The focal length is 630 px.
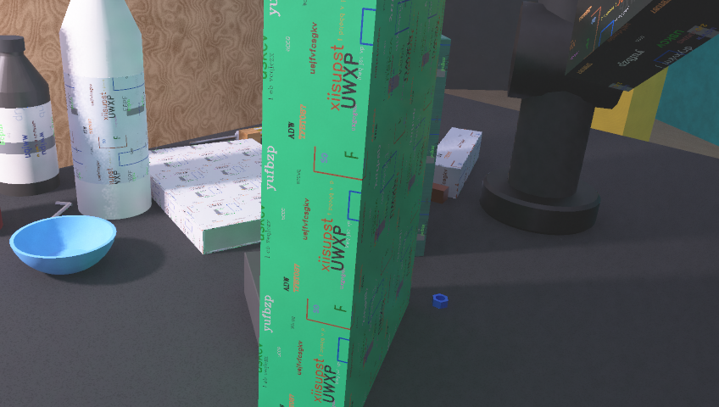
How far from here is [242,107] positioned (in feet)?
4.48

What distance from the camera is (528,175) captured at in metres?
0.72

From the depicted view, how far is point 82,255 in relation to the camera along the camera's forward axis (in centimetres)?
53.5

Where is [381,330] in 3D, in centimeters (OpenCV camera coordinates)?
(1.5, 8.9, 44.3)

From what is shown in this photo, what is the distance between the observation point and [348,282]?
0.34m

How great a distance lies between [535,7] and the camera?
0.67m

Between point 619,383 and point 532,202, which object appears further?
point 532,202

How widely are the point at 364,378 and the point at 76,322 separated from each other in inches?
9.39

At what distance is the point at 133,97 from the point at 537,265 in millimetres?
442

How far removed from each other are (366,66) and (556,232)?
47.8 cm

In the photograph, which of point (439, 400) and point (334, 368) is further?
point (439, 400)

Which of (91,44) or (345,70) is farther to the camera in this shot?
(91,44)

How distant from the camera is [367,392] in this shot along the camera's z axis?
1.427 ft

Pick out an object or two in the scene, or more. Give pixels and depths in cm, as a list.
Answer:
- nut [440,301]: 54.9 cm
- box [456,158]: 81.0 cm
- bottle [25,125]: 67.5 cm
- bowl [64,242]: 59.4 cm

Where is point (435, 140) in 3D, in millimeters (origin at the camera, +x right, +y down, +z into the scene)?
(71, -59, 591)

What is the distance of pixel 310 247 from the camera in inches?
13.22

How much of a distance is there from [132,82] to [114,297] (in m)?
0.22

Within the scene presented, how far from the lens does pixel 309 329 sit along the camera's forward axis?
355mm
